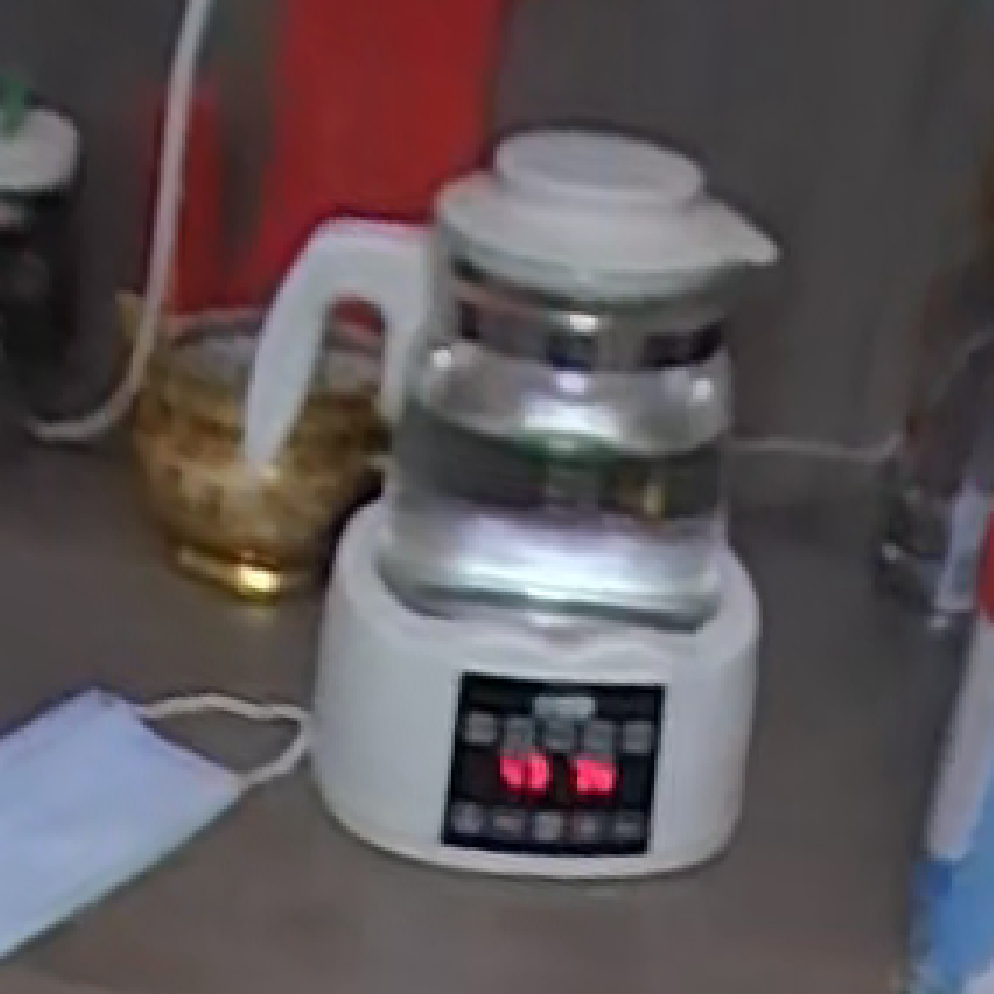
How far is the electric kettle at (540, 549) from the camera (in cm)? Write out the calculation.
Edges: (516, 131), (516, 877)
Actual span ≈ 28.5 cm
Span in pixels = 877 - 131 = 746 px
Focal length ≈ 2350 px
Distance = focal length · actual span / span in pixels = 2350 · 28.5 / 746 = 89.8 cm
